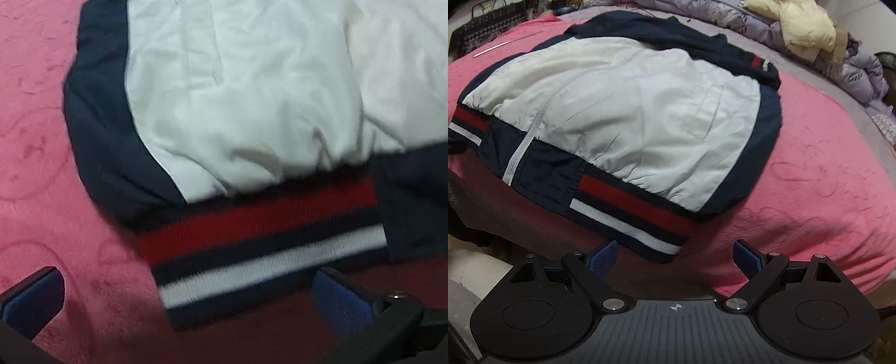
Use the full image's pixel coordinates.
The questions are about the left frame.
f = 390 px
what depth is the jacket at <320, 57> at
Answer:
19.1 centimetres.
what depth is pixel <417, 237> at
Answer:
15.3 centimetres.
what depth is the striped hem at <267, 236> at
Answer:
14.9 centimetres.
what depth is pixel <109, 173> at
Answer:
16.0 centimetres.
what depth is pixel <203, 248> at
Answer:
14.7 centimetres.
